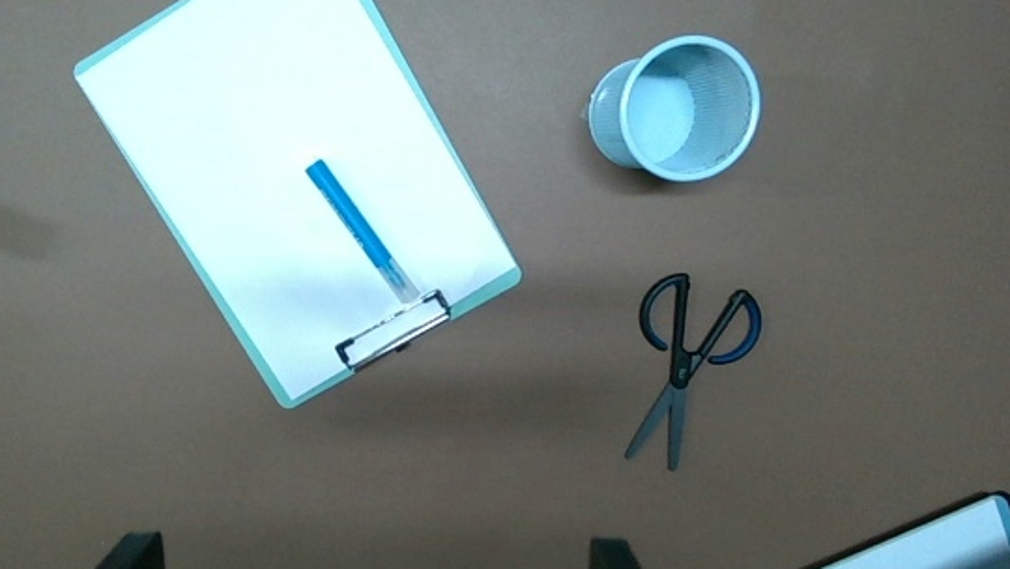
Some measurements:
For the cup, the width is 4.3 inches.
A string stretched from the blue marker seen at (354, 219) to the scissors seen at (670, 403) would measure 11.6 inches.
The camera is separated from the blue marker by 21.7 inches.
